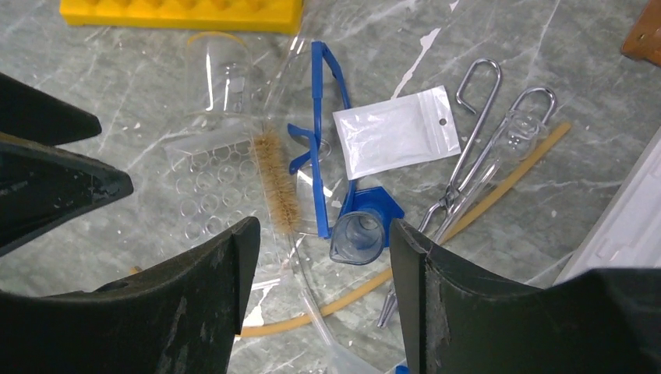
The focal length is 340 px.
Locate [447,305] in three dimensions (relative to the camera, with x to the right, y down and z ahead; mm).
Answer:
(23, 25, 71)

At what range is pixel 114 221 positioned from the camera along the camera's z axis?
31.8cm

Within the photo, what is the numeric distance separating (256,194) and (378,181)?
4.29 inches

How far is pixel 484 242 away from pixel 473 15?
19.3 centimetres

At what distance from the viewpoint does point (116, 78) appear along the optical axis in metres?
0.326

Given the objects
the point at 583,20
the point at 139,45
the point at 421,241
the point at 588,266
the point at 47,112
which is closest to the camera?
the point at 421,241

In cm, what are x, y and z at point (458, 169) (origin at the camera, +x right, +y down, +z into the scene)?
(10.1, -1.3, 28.0)

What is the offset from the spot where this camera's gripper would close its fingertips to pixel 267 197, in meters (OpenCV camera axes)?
(-0.052, -0.009, 0.134)

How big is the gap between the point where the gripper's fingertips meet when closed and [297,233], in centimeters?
15.2

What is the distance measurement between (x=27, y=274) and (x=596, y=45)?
0.556 m

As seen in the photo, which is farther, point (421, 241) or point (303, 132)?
point (303, 132)

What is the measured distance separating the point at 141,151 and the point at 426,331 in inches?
12.55

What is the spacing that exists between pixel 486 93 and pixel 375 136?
0.101 metres

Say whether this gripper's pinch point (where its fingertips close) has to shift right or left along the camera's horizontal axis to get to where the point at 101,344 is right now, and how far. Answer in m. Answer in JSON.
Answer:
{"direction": "left", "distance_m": 0.032}

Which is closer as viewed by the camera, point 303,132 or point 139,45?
point 303,132

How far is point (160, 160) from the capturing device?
31.6 cm

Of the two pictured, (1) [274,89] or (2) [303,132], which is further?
(1) [274,89]

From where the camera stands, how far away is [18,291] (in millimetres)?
326

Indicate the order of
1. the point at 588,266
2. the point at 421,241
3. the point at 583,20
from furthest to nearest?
the point at 583,20
the point at 588,266
the point at 421,241

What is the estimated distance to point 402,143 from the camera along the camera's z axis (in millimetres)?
284

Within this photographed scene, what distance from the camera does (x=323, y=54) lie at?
26.9 centimetres

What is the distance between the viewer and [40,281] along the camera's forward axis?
0.324 metres

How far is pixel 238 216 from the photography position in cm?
30.3

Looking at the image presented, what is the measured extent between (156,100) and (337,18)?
7.36 inches

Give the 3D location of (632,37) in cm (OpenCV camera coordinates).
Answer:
(23.2, -11.6, 26.3)

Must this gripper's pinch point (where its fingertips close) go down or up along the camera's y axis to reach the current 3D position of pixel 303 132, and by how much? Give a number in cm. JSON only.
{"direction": "up", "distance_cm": 6.3}

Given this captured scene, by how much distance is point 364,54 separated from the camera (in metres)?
0.298
